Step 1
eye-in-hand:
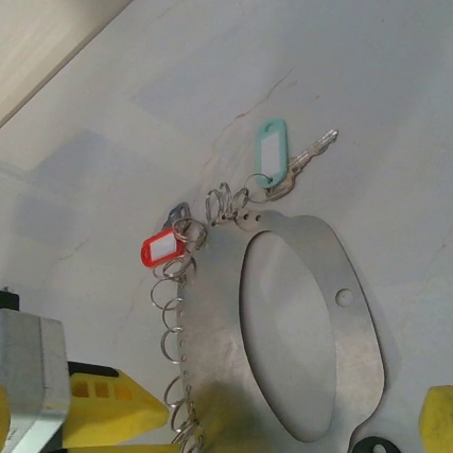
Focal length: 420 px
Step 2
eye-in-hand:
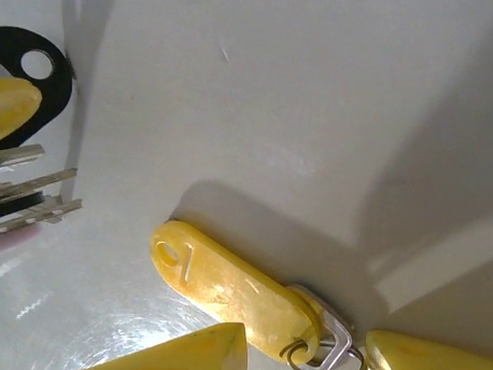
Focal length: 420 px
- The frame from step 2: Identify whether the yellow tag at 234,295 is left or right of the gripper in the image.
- Left
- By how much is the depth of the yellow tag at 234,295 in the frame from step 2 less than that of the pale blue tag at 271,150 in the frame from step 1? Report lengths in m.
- 0.16 metres
